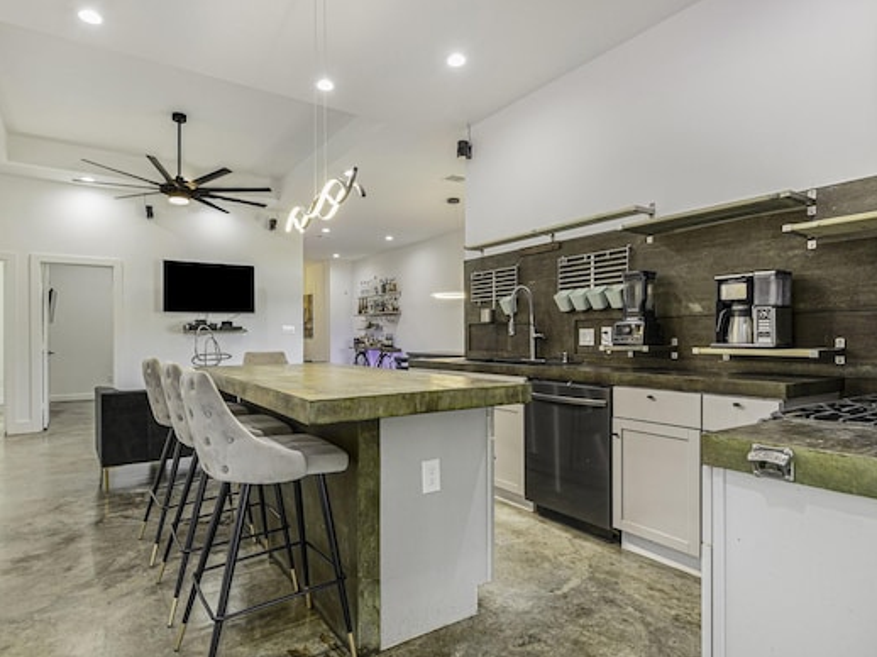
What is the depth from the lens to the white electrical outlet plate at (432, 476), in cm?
208.2
